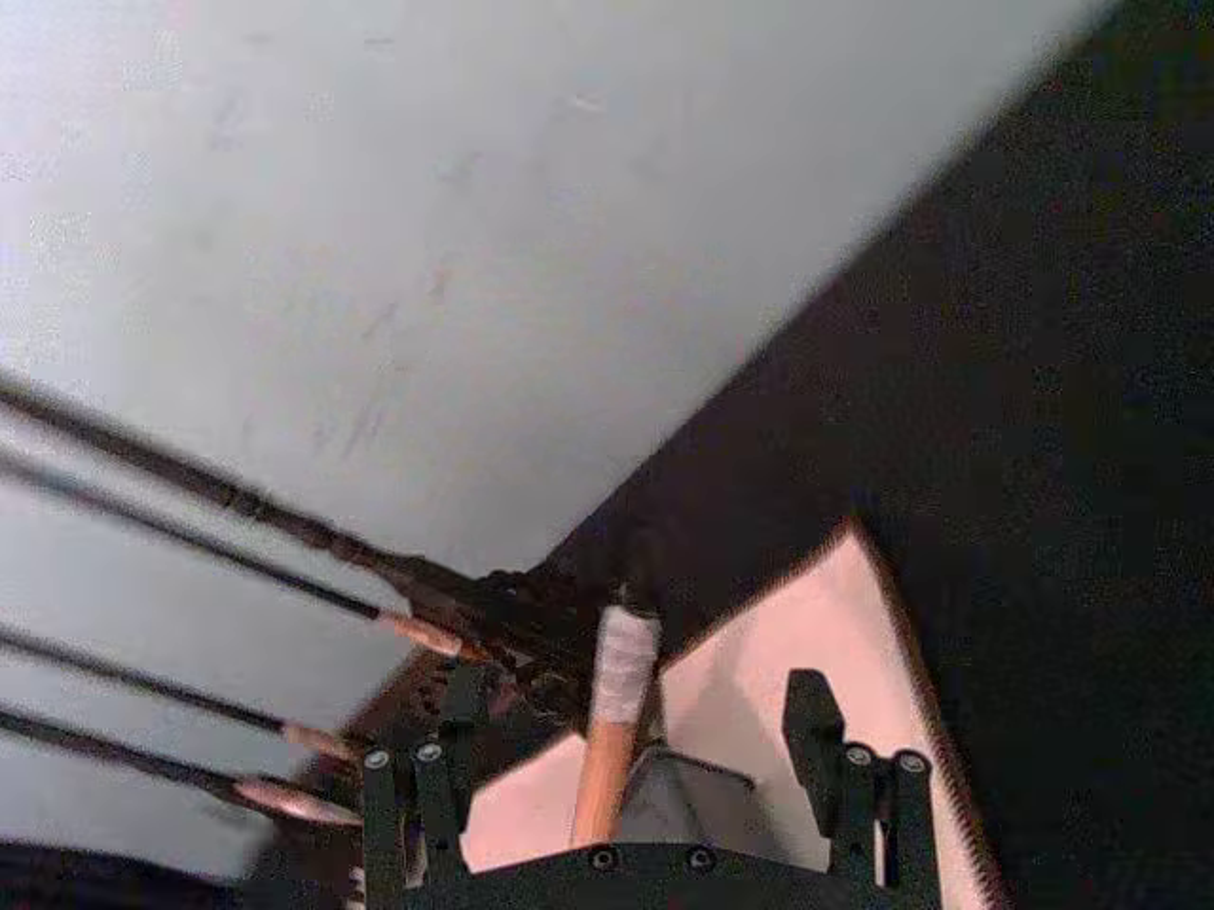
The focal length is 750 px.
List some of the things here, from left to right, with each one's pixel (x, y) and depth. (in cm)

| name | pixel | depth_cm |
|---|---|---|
| wooden stick with white tape | [628, 641] | 19.8 |
| gray plastic object | [670, 797] | 25.0 |
| white notebook | [837, 615] | 28.3 |

